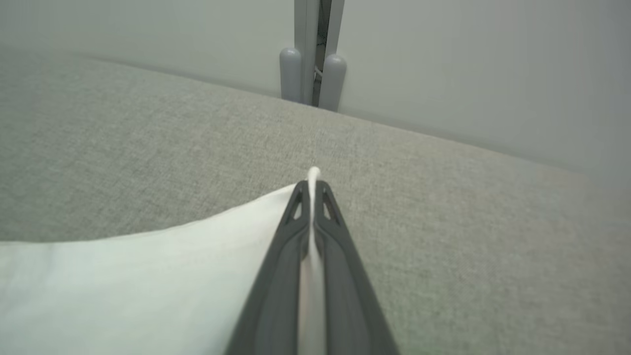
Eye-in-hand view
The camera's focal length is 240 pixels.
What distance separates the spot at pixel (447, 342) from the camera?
Close to 9.4 cm.
